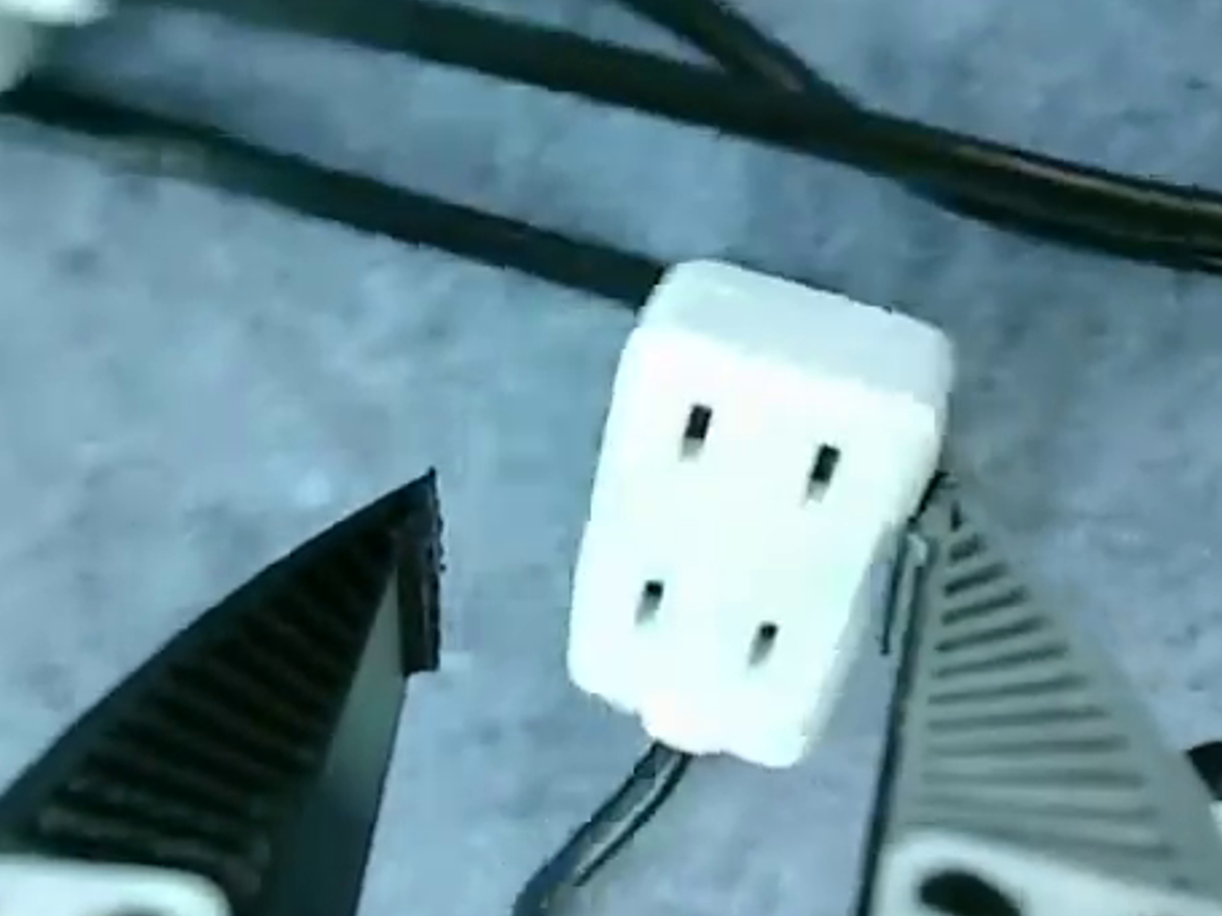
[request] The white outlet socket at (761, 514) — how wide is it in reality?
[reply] 2.8 cm
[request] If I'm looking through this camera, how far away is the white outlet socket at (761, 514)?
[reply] 11.5 cm
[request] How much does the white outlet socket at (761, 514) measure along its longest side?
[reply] 5.2 cm
